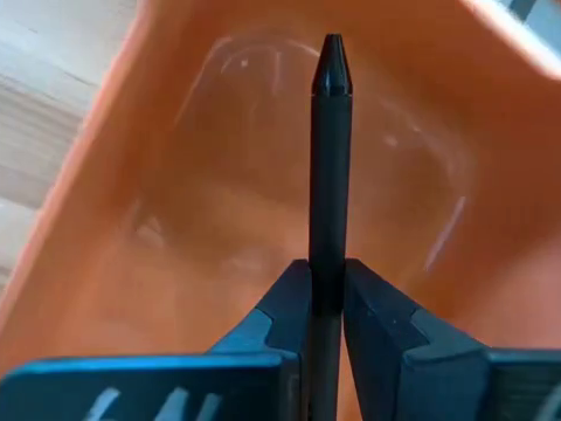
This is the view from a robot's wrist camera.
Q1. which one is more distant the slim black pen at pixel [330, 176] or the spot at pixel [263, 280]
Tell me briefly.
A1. That would be the spot at pixel [263, 280].

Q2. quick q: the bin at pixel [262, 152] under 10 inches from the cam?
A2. Yes.

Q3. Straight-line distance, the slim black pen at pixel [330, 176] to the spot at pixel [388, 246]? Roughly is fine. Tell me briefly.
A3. Around 3 inches, point to point.

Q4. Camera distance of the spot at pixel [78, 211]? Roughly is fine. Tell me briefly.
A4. Somewhere near 5 inches.

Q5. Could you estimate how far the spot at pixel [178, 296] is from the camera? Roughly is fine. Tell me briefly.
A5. Approximately 6 inches.

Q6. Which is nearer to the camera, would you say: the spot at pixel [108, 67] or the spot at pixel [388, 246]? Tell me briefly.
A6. The spot at pixel [108, 67], I think.

